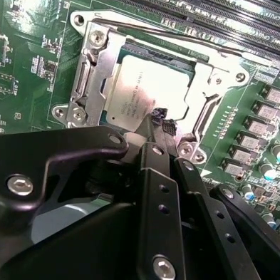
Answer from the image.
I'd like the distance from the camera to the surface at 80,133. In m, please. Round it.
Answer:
~0.10 metres.
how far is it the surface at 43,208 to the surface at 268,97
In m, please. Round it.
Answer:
~0.13 metres.
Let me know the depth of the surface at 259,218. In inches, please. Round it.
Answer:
~4 inches.
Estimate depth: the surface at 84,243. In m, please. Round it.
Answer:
~0.07 metres.
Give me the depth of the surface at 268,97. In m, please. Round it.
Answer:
~0.16 metres.
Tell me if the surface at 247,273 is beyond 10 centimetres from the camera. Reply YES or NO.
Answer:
NO.
